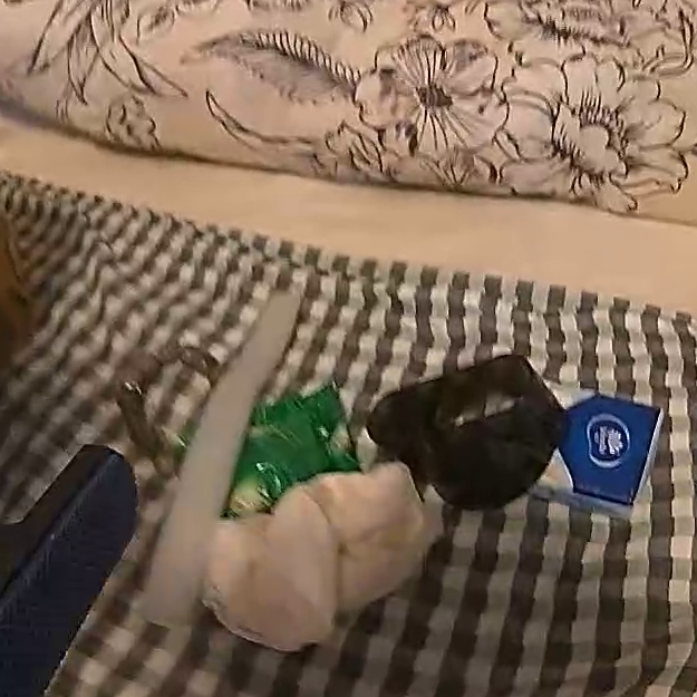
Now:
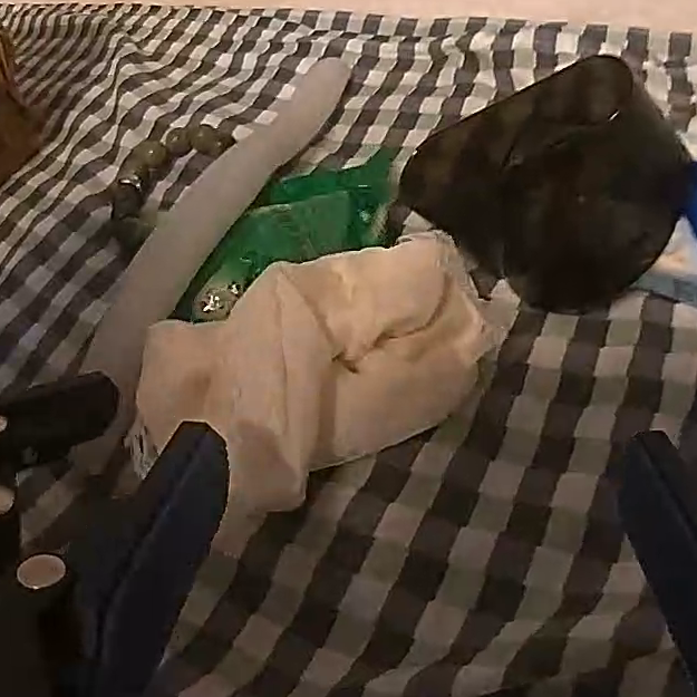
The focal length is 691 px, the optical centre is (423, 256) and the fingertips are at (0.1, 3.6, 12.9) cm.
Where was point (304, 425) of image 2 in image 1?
[328, 594]
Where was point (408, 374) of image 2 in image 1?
[382, 556]
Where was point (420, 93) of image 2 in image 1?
[358, 329]
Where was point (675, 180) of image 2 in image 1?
[551, 423]
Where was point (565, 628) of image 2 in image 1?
out of view
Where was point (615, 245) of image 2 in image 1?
[510, 469]
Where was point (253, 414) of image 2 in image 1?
[297, 587]
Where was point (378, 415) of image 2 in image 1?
[366, 583]
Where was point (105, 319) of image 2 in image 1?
[167, 518]
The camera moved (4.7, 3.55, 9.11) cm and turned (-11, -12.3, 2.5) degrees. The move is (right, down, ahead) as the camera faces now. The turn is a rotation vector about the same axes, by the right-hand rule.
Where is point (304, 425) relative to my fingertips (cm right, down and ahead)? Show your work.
In image 1: (328, 594)
Lens distortion: large, but it has little effect on this depth
With the camera's turn undone = (328, 594) rotated by (11, 12.3, -2.5) degrees = (490, 441)
Disparity in x = 490 − 304 = 186 px
Pixels from centre = 490 − 423 = 67 px
Depth = (focal length × move right − pixels from centre × move ahead) / disparity = (691 × 4.7 − 67 × 9.11) / 186 = (3247.7 − 610.37) / 186 = 2637.33 / 186 = 14.2 cm
Right of the camera = (x − centre x) × depth / focal length = (304 − 423) × 14.2 / 691 = -2.4 cm
Down from the camera = (y − centre y) × depth / focal length = (425 − 256) × 14.2 / 691 = 3.5 cm
From the fingertips = (right, down, depth) − fingertips = (-2.4, 3.5, 14.2) − (0.1, 3.6, 12.9) = (-2.5, -0.1, 1.3) cm
Between the fingers? maybe
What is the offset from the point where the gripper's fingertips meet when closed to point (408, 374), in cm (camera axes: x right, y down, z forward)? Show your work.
In image 1: (382, 556)
Lens distortion: large, but it has little effect on this depth
With the camera's turn undone = (382, 556) rotated by (11, 12.3, -2.5) degrees = (539, 409)
Disparity in x = 539 − 408 = 131 px
Pixels from centre = 539 − 423 = 116 px
Depth = (focal length × move right − pixels from centre × move ahead) / disparity = (691 × 4.7 − 116 × 9.11) / 131 = (3247.7 − 1056.76) / 131 = 2190.94 / 131 = 16.7 cm
Right of the camera = (x − centre x) × depth / focal length = (408 − 423) × 16.7 / 691 = -0.4 cm
Down from the camera = (y − centre y) × depth / focal length = (374 − 256) × 16.7 / 691 = 2.9 cm
From the fingertips = (right, down, depth) − fingertips = (-0.4, 2.9, 16.7) − (0.1, 3.6, 12.9) = (-0.5, -0.7, 3.8) cm
Between the fingers? no
